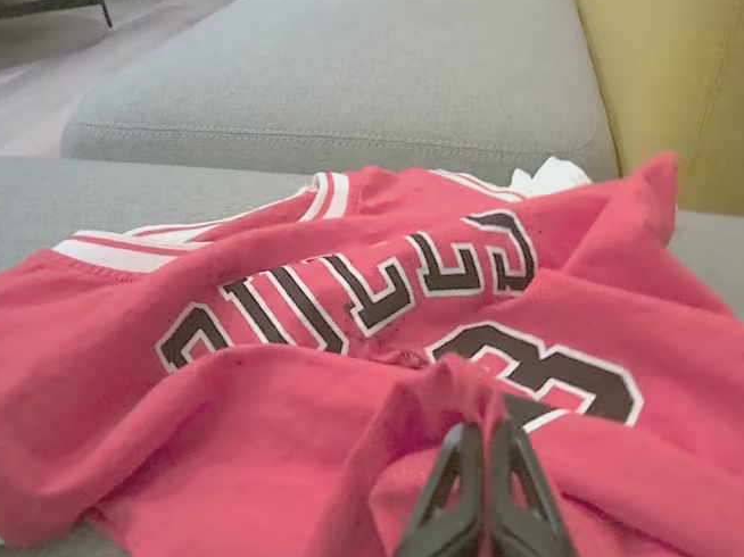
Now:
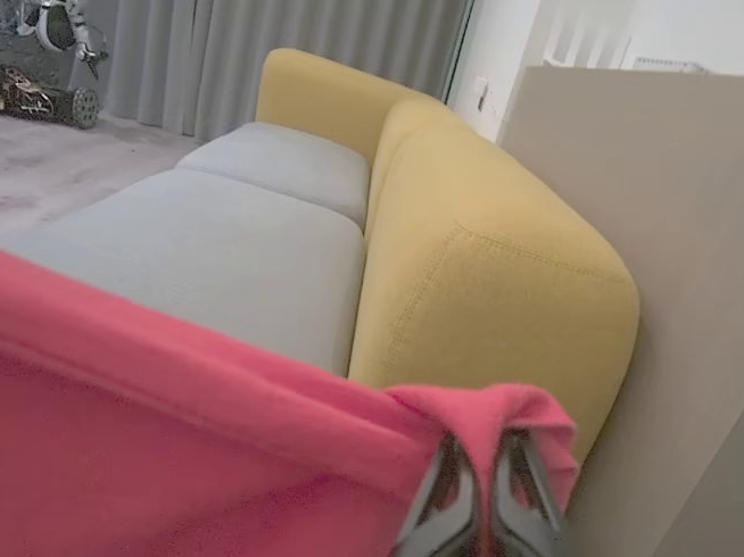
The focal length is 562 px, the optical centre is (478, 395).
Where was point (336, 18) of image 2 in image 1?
out of view
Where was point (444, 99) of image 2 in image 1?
out of view
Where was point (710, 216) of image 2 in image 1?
out of view
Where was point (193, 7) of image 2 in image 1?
out of view
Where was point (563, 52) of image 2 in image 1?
out of view
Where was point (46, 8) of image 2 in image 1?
out of view
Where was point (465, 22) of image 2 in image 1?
out of view
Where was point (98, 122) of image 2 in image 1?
out of view
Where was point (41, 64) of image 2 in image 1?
out of view
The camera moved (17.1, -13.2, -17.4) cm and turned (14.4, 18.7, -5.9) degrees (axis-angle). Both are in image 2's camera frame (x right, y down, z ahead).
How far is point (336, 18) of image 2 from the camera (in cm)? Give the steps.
In image 1: out of view, so can't triangulate
Depth ~ 315.0 cm
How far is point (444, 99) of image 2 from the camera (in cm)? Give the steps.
In image 1: out of view, so can't triangulate
Depth ~ 343.3 cm
